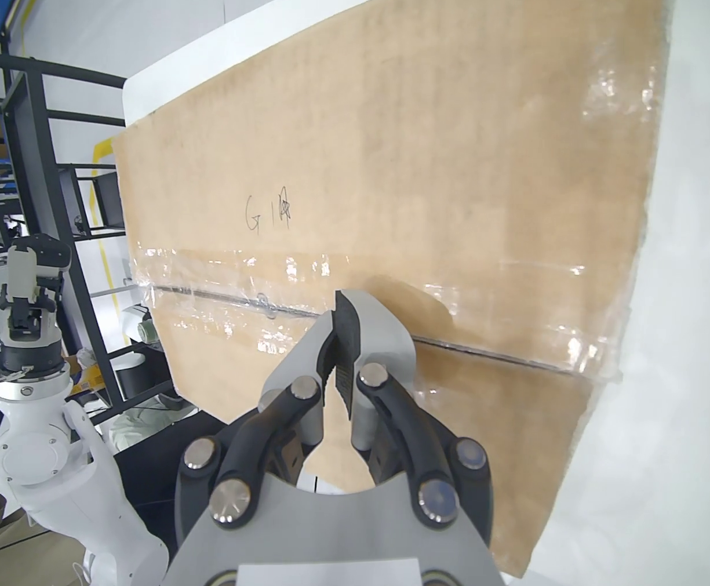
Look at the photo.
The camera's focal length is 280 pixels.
1. Work out how far the surface at (51, 302) is from the camera's viewpoint. Answer in centimetres.
27.8 centimeters
2. Give the depth of the surface at (274, 419) relative to the camera. Answer in centimetres.
7.3 centimeters
3. Is the surface at (469, 414) nearer to the point the photo was taken from than the surface at (91, 527)?
yes
4. What distance is the surface at (476, 508) from the camera at in centimetres?
6.1 centimeters
